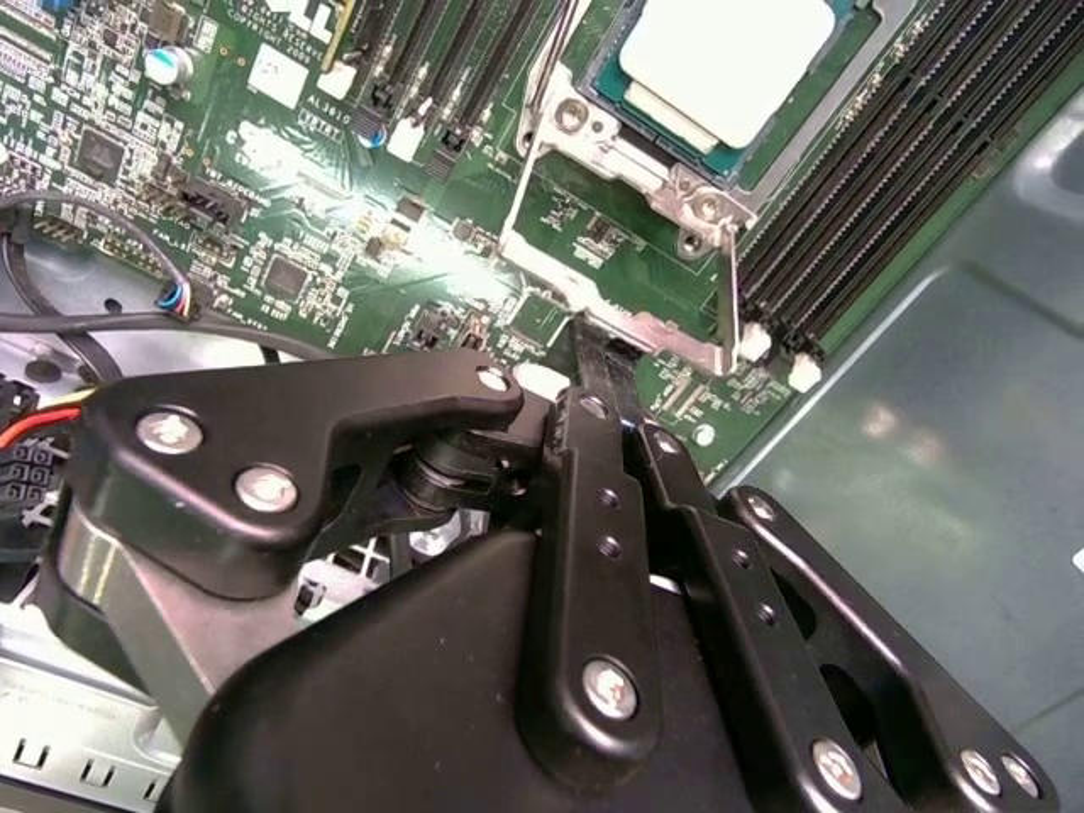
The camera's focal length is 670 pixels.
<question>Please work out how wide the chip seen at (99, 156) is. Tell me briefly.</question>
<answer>roughly 0.5 inches</answer>
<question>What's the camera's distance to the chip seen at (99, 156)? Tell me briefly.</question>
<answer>The camera is 7.4 inches from the chip seen at (99, 156).</answer>
